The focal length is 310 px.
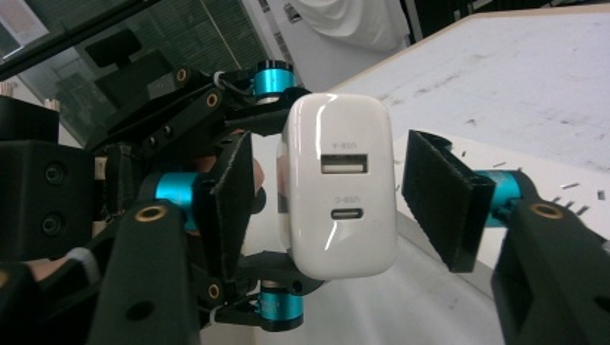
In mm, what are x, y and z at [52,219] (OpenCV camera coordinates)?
(-97, 18, 119)

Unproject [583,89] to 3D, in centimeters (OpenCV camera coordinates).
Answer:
(25.1, -7.5, 27.8)

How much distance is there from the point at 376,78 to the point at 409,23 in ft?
4.75

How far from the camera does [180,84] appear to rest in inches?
4.97

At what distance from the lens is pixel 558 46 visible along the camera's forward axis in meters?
0.36

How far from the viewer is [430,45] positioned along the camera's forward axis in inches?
21.95

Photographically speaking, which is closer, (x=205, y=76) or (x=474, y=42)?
(x=205, y=76)

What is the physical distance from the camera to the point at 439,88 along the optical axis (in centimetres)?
40.3

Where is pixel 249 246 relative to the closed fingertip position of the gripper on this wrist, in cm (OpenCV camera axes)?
(-6.2, 6.4, 19.4)

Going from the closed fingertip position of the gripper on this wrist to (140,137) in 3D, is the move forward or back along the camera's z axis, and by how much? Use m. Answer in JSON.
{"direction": "forward", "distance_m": 0.029}

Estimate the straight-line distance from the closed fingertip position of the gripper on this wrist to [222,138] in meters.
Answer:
0.05

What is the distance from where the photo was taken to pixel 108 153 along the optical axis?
5.53 inches

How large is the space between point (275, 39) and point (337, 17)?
32.7 centimetres

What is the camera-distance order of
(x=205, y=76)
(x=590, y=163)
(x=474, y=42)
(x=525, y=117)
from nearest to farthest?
(x=205, y=76), (x=590, y=163), (x=525, y=117), (x=474, y=42)

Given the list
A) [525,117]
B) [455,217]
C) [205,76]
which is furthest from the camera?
[525,117]

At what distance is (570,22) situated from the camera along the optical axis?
39.5cm

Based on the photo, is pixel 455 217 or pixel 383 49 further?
pixel 383 49

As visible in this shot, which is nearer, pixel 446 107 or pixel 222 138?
pixel 222 138

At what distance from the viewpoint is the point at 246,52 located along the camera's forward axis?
1816mm

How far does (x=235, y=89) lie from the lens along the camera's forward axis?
12.0cm

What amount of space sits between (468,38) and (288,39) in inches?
48.99

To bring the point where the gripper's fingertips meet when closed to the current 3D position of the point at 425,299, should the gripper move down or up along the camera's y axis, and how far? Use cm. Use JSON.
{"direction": "down", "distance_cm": 6.8}

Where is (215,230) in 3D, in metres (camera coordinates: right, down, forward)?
(-0.021, 0.014, 0.073)

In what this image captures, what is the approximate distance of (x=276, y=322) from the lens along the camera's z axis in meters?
0.11

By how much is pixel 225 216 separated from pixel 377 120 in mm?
50

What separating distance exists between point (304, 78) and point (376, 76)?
1230 millimetres

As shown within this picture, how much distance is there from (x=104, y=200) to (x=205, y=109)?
2.55 inches
